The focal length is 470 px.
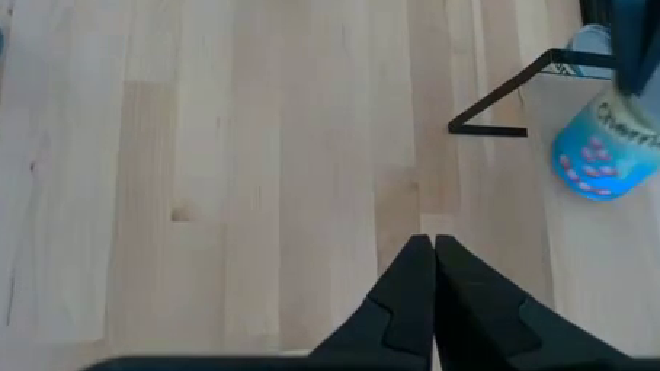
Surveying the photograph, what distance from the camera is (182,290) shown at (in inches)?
16.74

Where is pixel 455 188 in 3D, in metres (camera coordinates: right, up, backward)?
(0.134, -0.003, -0.494)

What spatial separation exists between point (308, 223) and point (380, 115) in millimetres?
136

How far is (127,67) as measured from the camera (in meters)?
0.456

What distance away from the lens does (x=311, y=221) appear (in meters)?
0.459

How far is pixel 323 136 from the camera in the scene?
47.9 cm

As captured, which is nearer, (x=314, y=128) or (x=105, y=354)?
(x=105, y=354)

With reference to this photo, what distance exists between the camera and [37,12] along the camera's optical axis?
0.452m

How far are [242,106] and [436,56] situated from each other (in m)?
0.223

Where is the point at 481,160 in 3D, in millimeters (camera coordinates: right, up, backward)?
(167, 27, -507)

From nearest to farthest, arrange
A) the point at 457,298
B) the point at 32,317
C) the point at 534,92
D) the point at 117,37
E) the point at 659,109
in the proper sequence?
the point at 457,298 < the point at 659,109 < the point at 534,92 < the point at 32,317 < the point at 117,37

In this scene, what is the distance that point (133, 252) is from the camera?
42.4cm

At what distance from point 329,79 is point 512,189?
0.232m

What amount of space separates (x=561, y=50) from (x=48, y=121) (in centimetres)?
42.8

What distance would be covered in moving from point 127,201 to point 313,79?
0.684 ft

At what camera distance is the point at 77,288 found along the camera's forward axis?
0.411 metres

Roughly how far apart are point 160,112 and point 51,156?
0.095m

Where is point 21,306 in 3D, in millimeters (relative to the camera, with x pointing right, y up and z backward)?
(-243, -95, -402)

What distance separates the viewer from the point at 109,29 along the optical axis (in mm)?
461

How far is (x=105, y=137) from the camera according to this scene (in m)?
0.440

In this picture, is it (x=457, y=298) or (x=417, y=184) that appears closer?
(x=457, y=298)

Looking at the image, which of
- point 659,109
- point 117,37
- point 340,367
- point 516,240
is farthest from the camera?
point 516,240

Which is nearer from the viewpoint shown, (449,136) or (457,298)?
(457,298)
